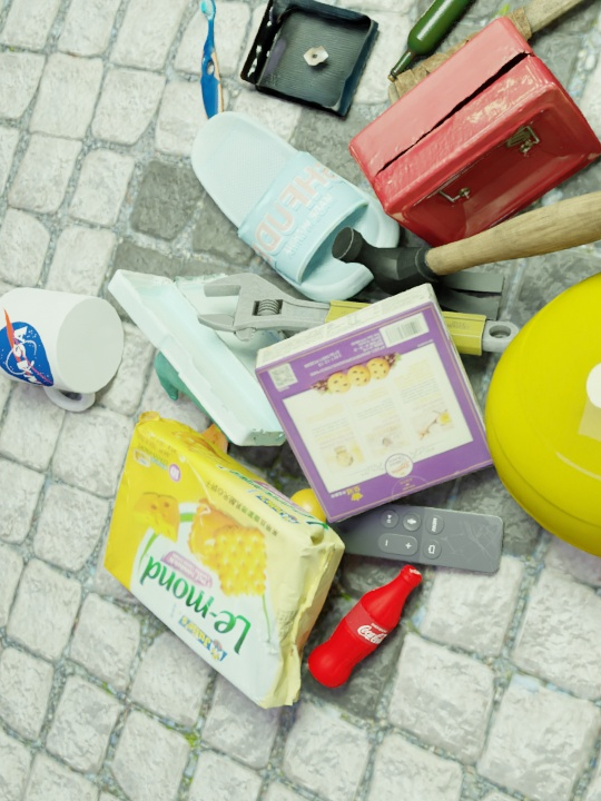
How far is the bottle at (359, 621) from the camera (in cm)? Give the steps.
Endpoints: (417, 570), (316, 680)
Actual size ≈ 12.1 cm
Size in pixels = √((417 − 316)² + (680 − 570)²) = 149 px
Focal length ≈ 1020 px
Depth = focal length × actual size / size in pixels = 1020 × 12.1 / 149 = 82.8 cm
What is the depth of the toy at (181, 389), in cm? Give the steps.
Endpoints: (153, 359), (225, 450)
Actual size ≈ 10.2 cm
Size in pixels = √((225 − 153)² + (450 − 359)²) = 116 px
Depth = focal length × actual size / size in pixels = 1020 × 10.2 / 116 = 89.7 cm
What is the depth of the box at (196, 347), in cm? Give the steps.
Endpoints: (117, 270), (284, 442)
Actual size ≈ 20.2 cm
Size in pixels = √((284 − 117)² + (442 − 270)²) = 240 px
Depth = focal length × actual size / size in pixels = 1020 × 20.2 / 240 = 85.8 cm
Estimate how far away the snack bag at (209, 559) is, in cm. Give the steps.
Endpoints: (144, 413), (291, 703)
Actual size ≈ 27.3 cm
Size in pixels = √((291 − 144)² + (703 − 413)²) = 325 px
Depth = focal length × actual size / size in pixels = 1020 × 27.3 / 325 = 85.7 cm
